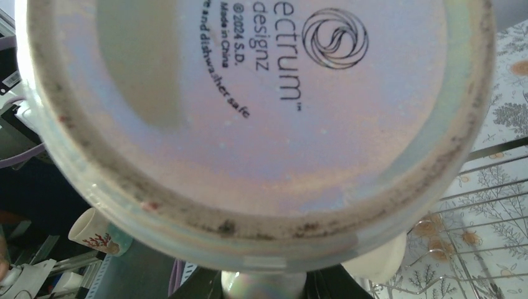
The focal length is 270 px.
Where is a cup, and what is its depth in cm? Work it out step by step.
Location: (94, 233)
Edge pixels: (77, 219), (121, 254)
Apparent size = sqrt((121 - 77)^2 + (254 - 219)^2) = 56 px
Real size ≈ 15.4 cm
Depth = focal length * real size / apparent size = 270 * 15.4 / 56 = 74.2 cm
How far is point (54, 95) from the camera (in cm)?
4.8
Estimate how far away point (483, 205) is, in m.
0.354
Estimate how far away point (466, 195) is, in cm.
37.4
